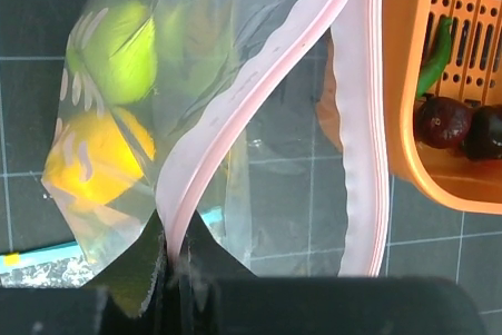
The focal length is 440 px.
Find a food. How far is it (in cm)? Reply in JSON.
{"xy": [442, 120], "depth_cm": 43.6}
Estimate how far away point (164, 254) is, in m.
0.10
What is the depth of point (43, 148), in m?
0.41
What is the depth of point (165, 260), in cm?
10.2
